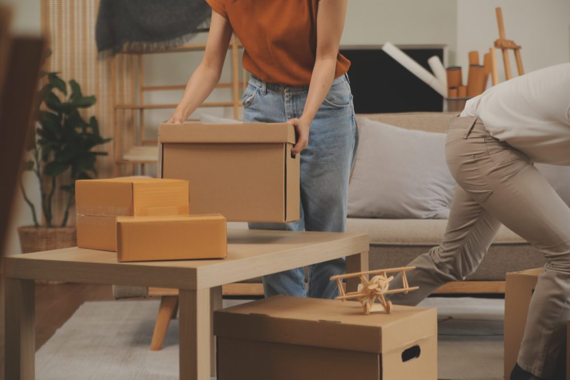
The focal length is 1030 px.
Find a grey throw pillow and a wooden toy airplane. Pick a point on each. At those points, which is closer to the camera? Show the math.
Grey throw pillow: at (400, 175), depth ≈ 392.9 cm
Wooden toy airplane: at (374, 287), depth ≈ 219.1 cm
Depths: 219.1 < 392.9
Closer: wooden toy airplane
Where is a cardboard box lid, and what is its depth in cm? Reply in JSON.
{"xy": [325, 325], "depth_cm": 215.7}
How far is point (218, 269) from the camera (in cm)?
200.2
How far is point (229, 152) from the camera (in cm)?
234.5
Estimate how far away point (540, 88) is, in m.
2.601
